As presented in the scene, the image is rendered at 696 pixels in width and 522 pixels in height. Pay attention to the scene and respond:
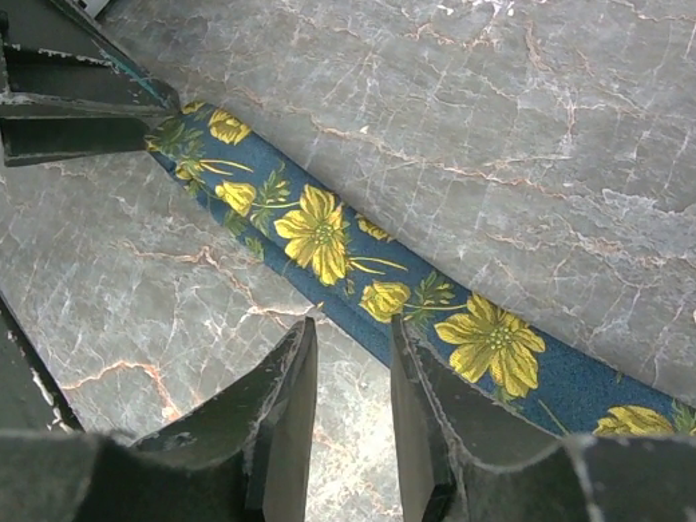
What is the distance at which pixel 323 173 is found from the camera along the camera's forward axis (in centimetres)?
29.2

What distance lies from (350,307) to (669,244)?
12.8 cm

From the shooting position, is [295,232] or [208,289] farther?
[208,289]

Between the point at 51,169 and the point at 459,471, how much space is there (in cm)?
39.3

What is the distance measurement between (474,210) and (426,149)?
41 millimetres

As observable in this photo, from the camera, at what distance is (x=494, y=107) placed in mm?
265

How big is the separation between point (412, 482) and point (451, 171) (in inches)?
7.49

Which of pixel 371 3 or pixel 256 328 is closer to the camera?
pixel 256 328

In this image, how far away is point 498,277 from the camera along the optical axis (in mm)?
239

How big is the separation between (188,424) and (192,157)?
0.224m

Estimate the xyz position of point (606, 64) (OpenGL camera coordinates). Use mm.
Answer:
(113, 85, -250)

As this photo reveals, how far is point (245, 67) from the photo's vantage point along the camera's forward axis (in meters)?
0.339

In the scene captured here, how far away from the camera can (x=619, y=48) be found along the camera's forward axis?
0.250 metres

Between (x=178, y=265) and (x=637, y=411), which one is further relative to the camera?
(x=178, y=265)

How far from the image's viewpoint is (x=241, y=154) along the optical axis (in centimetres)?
27.9

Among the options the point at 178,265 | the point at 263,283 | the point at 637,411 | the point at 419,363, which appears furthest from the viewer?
the point at 178,265

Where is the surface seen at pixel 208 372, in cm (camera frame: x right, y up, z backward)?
(-6.8, -5.4, -28.2)

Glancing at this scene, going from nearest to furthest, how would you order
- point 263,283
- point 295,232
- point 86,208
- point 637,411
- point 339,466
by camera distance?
point 637,411
point 339,466
point 295,232
point 263,283
point 86,208

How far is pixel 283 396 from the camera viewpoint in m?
0.093

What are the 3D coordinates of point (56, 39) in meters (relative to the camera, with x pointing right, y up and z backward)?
(-0.131, 0.100, -0.262)

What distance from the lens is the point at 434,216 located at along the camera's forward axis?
0.852 feet

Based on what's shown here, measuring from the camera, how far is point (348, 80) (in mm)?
304

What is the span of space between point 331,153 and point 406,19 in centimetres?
8.2
